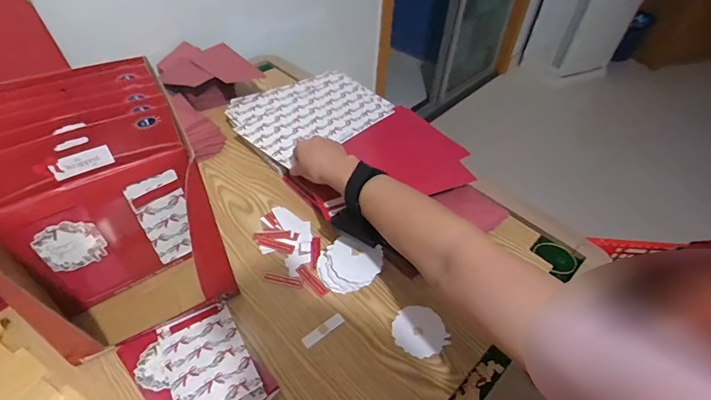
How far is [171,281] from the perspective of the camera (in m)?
0.513

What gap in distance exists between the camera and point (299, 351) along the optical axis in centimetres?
47.4

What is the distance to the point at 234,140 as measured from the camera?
2.430 feet

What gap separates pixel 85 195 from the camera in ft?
1.342

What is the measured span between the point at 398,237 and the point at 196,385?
0.261 m

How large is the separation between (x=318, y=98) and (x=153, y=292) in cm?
45.5

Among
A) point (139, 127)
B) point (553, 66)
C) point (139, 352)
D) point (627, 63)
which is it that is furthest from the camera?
point (553, 66)

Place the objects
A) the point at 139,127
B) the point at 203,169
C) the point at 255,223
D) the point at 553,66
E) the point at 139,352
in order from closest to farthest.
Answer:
the point at 139,127 < the point at 139,352 < the point at 255,223 < the point at 203,169 < the point at 553,66

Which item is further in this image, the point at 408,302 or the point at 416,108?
the point at 416,108

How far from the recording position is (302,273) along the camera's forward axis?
547 millimetres

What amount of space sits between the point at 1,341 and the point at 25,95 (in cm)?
29.1

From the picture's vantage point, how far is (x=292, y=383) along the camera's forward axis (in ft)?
1.463

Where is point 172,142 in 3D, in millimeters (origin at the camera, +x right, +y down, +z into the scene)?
(-202, -64, 428)

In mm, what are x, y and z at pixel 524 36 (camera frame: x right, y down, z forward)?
(1011, -978, 2317)

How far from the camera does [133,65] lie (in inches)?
18.92

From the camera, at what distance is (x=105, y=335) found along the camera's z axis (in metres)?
0.464

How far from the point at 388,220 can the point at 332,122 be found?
348 millimetres

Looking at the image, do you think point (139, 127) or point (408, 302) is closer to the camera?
point (139, 127)

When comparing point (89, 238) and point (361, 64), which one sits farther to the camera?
point (361, 64)

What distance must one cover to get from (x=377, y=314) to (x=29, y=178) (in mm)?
405

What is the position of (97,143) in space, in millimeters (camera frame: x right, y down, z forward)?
(-265, -58, 397)

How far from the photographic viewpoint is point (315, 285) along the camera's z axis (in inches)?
21.05

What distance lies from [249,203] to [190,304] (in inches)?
7.66
